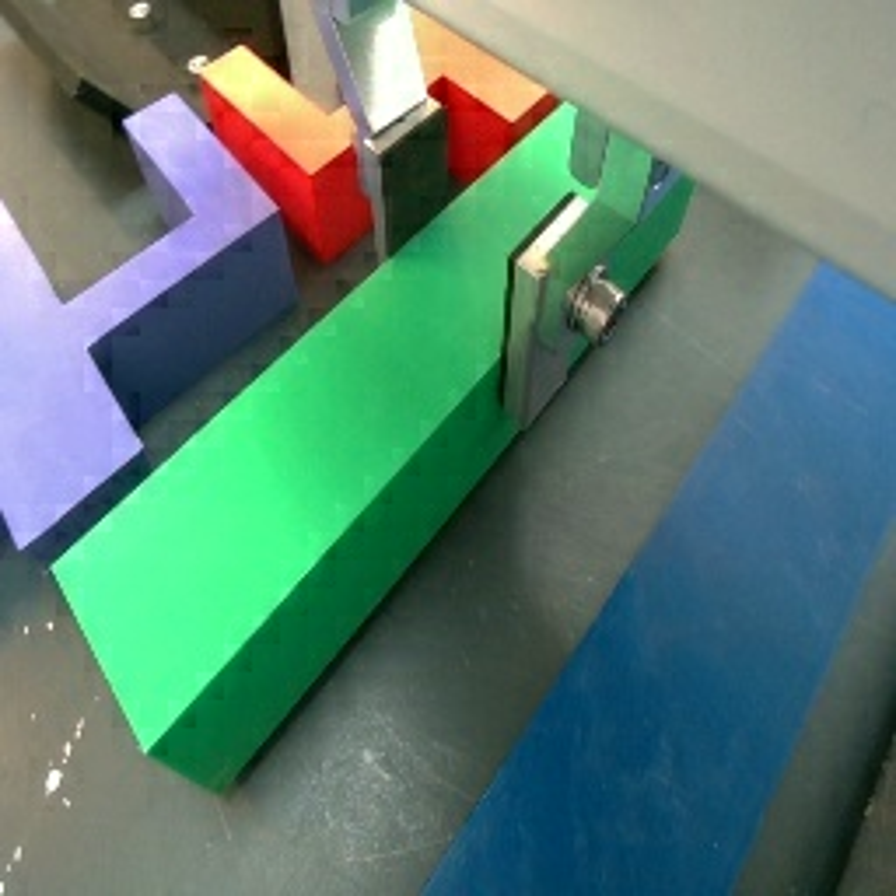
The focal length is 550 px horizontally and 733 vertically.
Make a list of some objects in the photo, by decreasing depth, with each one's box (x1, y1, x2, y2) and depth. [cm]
1. red block: [203, 10, 556, 262]; 17.9 cm
2. purple block: [0, 98, 298, 553]; 14.1 cm

